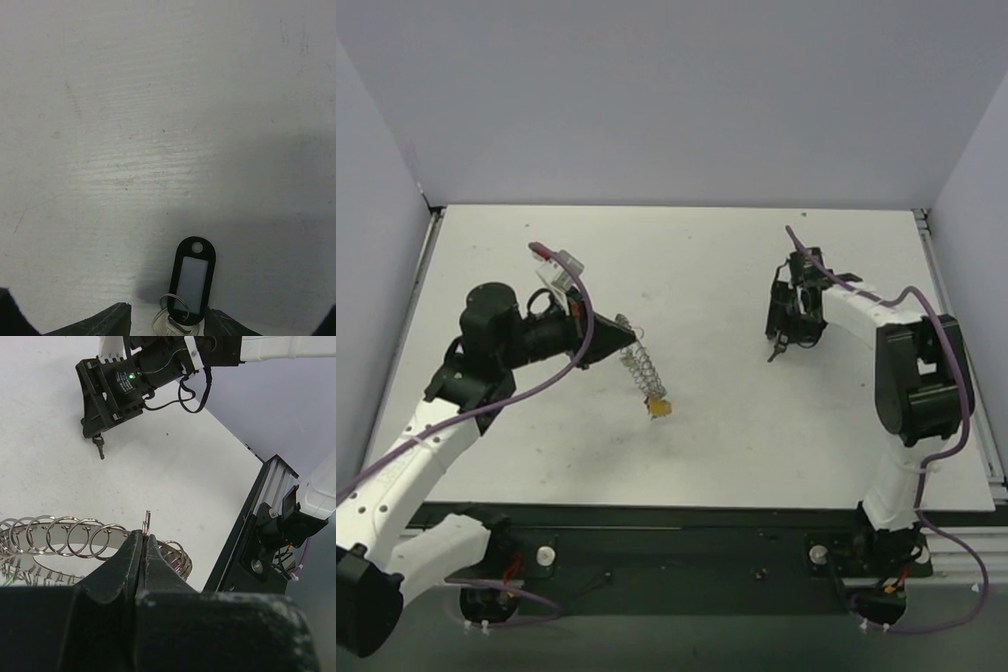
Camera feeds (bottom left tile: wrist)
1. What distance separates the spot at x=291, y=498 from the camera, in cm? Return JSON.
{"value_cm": 53.5}
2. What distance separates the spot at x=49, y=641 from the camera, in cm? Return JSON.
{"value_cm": 2.9}
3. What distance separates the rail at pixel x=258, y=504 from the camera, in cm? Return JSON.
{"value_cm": 68.1}
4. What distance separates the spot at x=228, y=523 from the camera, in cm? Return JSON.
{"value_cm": 59.5}
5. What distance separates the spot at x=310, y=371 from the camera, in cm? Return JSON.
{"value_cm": 64.9}
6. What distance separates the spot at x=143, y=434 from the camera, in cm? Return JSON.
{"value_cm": 58.3}
